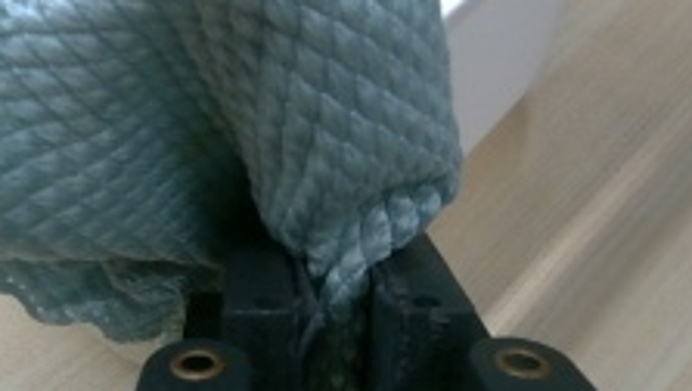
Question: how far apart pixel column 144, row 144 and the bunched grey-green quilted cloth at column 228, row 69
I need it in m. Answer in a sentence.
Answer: The vector from pixel column 144, row 144 to the bunched grey-green quilted cloth at column 228, row 69 has a length of 0.015 m.

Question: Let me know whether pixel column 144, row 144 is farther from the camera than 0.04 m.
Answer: yes

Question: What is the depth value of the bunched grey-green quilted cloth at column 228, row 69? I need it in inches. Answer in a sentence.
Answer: The camera is separated from the bunched grey-green quilted cloth at column 228, row 69 by 3.2 in.

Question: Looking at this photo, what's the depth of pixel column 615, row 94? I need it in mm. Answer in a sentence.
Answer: Looking through the camera, pixel column 615, row 94 is about 234 mm away.

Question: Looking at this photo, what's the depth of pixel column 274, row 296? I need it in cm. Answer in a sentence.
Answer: In camera coordinates, pixel column 274, row 296 has a depth of 8.0 cm.

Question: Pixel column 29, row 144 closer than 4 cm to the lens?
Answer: no

